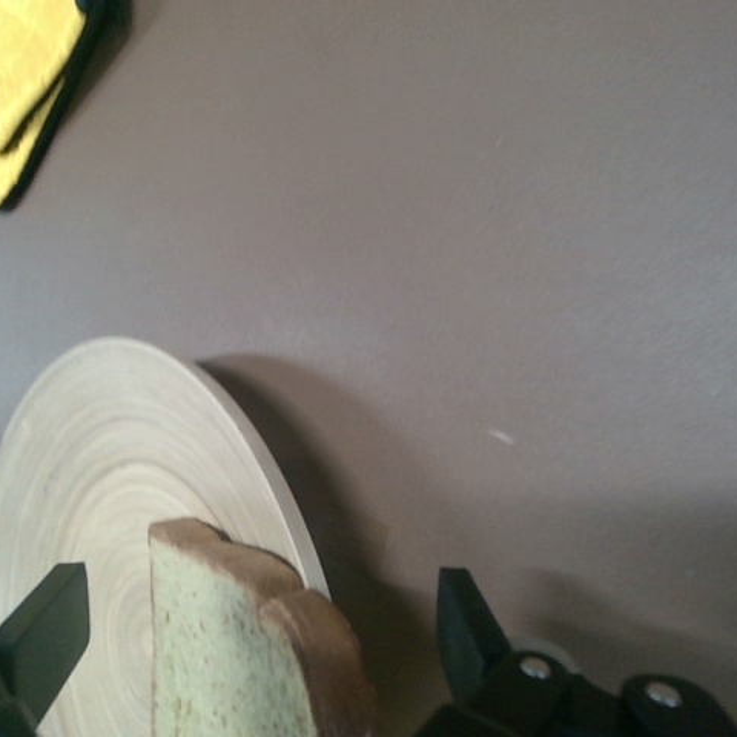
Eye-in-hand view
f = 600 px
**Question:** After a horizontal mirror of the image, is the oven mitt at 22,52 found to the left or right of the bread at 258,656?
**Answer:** right

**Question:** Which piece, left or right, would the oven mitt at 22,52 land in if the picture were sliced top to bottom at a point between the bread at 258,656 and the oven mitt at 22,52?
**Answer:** left

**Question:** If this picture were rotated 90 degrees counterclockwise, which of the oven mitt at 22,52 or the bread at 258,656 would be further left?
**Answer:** the oven mitt

